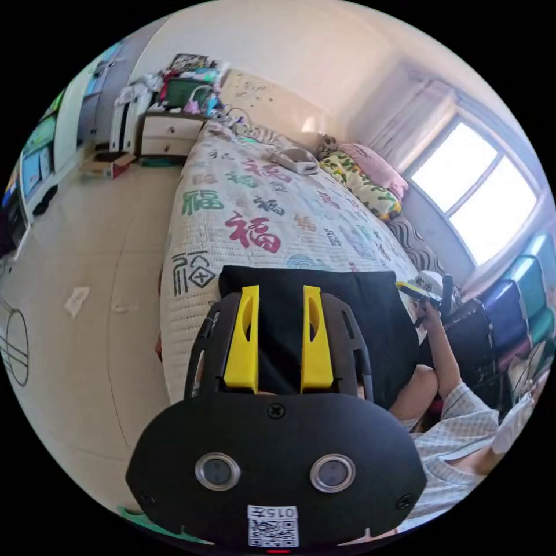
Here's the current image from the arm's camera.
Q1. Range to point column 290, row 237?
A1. About 40.8 cm from the camera.

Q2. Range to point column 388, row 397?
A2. About 27.6 cm from the camera.

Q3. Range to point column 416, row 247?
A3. About 128.5 cm from the camera.

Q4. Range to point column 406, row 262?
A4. About 102.7 cm from the camera.

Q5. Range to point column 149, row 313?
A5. About 56.1 cm from the camera.

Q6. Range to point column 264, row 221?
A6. About 39.8 cm from the camera.

